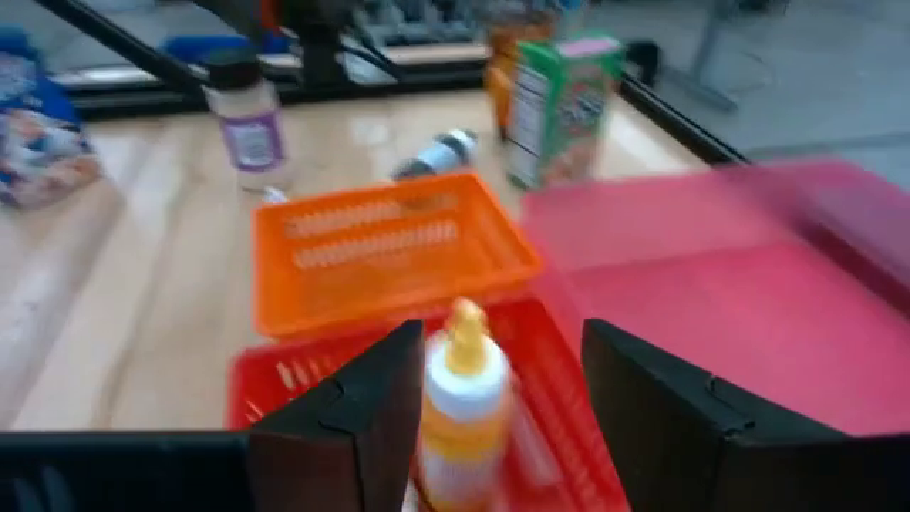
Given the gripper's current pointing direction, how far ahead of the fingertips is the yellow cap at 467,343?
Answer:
0.035 m more.
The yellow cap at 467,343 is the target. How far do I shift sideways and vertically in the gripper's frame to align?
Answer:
Go 0.008 m to the left and 0.022 m down.
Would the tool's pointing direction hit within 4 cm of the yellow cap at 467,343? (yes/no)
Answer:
Yes.
